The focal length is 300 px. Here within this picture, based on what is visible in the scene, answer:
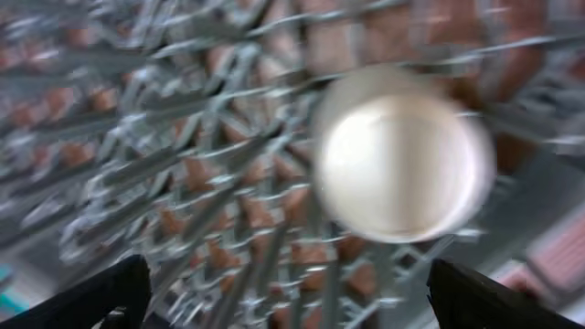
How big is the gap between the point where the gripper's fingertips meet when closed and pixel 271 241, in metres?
0.161

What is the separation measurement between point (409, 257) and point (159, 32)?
249mm

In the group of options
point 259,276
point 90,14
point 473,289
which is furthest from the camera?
point 259,276

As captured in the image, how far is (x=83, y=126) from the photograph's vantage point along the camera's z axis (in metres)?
0.245

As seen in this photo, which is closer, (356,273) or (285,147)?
(285,147)

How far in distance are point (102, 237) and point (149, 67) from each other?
126mm

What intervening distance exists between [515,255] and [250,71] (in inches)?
7.82

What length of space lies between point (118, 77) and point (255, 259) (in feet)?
0.614

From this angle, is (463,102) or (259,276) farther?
(259,276)

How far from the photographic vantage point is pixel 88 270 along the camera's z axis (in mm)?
237

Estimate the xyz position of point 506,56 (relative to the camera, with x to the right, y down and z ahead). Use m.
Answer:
(0.133, -0.065, 0.179)

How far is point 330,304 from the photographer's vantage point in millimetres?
210

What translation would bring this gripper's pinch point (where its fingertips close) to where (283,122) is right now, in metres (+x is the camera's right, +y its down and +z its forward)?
(-0.004, -0.064, 0.118)

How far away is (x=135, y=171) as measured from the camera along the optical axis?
193 mm

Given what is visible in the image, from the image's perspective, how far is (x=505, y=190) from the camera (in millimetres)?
195

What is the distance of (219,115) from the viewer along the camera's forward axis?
0.221 m

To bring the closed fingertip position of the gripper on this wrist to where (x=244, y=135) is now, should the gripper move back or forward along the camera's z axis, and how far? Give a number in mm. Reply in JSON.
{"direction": "forward", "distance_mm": 127}

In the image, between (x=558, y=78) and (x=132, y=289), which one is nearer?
(x=132, y=289)

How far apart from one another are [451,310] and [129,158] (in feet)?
0.807

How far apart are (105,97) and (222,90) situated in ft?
0.340

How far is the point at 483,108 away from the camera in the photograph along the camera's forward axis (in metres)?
0.188

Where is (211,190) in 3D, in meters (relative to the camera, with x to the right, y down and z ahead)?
(-0.065, 0.023, 0.247)

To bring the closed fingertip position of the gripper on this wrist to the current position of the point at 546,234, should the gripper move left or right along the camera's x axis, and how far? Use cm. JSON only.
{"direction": "right", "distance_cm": 14.0}

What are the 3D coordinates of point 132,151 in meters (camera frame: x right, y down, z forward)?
(-0.130, -0.010, 0.244)

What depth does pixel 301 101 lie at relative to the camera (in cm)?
20.6

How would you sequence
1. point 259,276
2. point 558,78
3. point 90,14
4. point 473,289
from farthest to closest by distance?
1. point 259,276
2. point 90,14
3. point 558,78
4. point 473,289

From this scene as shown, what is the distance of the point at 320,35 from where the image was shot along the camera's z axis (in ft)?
0.641
